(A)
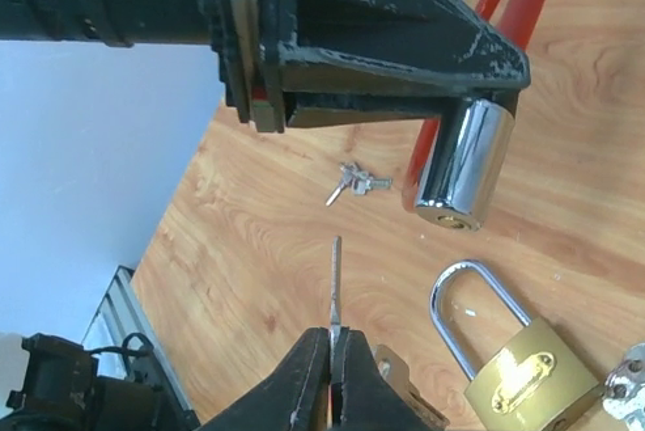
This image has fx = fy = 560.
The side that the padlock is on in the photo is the right.
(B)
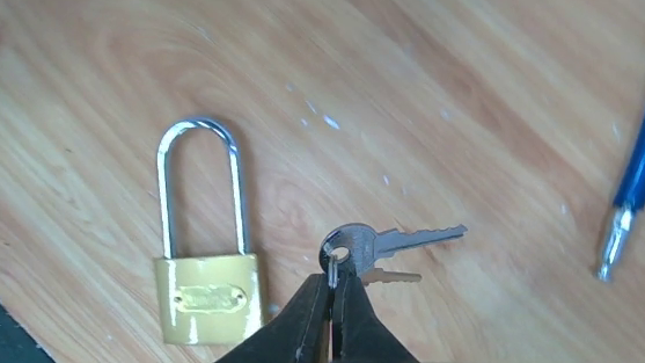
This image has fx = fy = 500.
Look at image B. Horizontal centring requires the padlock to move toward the right.
